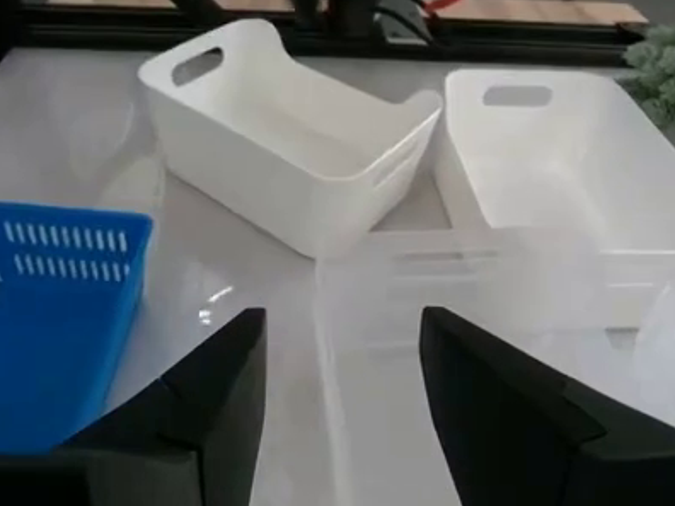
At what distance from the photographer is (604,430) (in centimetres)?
6.3

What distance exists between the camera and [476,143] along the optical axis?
0.473 metres

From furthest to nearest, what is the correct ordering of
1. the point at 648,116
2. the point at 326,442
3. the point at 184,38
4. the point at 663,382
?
the point at 184,38
the point at 648,116
the point at 663,382
the point at 326,442

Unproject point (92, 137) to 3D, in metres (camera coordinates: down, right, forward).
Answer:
(-0.101, -0.213, 0.471)

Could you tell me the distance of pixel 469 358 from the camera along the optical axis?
84 mm

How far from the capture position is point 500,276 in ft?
0.999

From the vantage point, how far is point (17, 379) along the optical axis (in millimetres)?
305

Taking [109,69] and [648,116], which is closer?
[648,116]

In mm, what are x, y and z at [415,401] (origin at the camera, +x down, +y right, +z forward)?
(84, 43, 321)

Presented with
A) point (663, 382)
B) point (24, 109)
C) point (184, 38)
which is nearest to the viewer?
point (663, 382)

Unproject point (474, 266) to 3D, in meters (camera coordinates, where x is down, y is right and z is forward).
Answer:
(0.007, 0.071, 0.295)

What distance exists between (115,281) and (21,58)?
350 mm

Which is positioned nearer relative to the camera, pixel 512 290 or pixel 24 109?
pixel 512 290

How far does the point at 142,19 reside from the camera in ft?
1.992

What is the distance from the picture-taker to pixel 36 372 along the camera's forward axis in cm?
30.9

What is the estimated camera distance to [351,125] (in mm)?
475

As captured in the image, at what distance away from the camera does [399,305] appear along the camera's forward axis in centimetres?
30.8

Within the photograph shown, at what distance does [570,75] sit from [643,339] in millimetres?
207

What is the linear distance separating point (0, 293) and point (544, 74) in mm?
419

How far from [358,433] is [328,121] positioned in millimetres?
281

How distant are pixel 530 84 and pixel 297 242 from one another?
0.225m

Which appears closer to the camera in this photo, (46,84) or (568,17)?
(46,84)

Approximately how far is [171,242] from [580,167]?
334 millimetres
